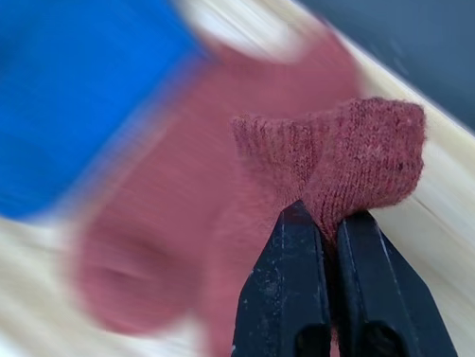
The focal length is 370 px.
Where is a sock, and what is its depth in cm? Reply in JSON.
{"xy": [114, 38], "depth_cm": 19.1}
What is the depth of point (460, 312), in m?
0.191
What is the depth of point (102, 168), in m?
0.190
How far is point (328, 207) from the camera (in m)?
0.076
